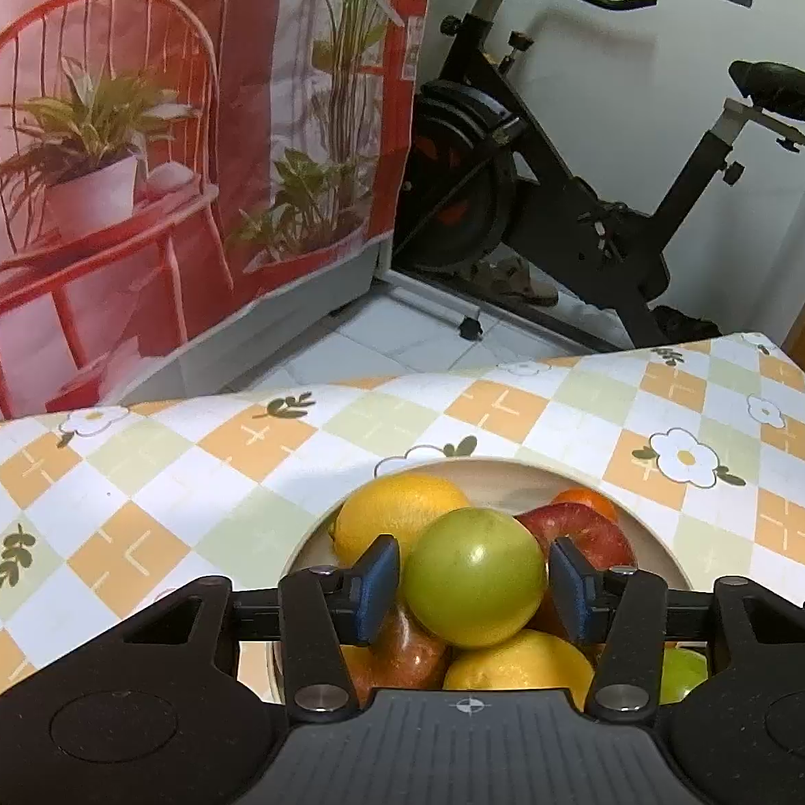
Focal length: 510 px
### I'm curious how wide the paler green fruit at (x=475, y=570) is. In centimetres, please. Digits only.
4.5

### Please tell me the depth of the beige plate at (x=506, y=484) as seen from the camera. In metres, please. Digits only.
0.268

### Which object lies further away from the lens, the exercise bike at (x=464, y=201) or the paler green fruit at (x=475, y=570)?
exercise bike

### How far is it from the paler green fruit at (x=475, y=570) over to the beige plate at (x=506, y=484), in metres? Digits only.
0.120

